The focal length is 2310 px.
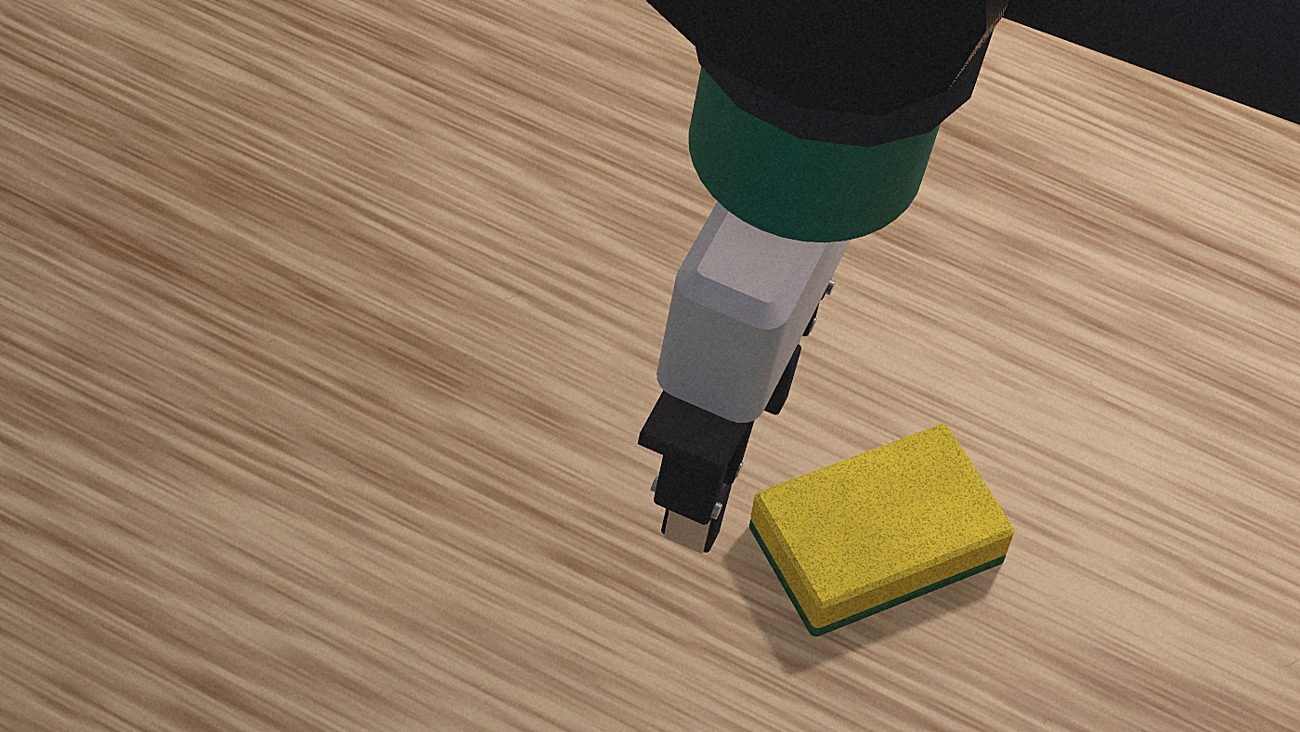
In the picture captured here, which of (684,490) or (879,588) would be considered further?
(879,588)

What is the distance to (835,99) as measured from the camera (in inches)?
18.73

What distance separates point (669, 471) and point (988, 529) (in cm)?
35.4

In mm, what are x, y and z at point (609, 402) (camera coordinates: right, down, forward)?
(-17, 16, 994)

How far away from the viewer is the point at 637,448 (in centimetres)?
98.1

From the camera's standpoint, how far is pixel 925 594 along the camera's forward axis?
94.5 cm

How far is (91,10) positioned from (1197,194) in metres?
0.54

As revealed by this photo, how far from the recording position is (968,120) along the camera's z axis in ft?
3.62

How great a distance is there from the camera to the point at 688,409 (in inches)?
22.87

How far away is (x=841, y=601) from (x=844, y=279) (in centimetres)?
18.4

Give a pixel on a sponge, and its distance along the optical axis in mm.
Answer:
(879,529), 933 mm

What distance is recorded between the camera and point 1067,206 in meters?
1.07

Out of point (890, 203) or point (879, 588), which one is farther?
point (879, 588)

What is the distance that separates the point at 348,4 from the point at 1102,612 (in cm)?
46.8

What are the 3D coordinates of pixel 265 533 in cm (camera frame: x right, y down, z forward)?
(-15.8, 6.9, 94.5)

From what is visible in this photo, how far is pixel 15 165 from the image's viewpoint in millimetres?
1052

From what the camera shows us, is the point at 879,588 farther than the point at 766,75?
Yes

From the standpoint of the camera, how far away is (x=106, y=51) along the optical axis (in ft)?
3.60
